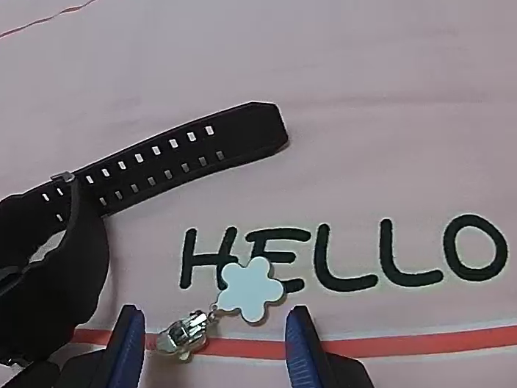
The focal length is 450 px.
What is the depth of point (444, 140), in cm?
14.2
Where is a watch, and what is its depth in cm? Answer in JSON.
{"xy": [36, 275], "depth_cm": 12.2}
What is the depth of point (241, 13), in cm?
22.4
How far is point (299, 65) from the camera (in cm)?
18.6
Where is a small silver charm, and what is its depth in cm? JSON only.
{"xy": [183, 334], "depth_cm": 13.2}
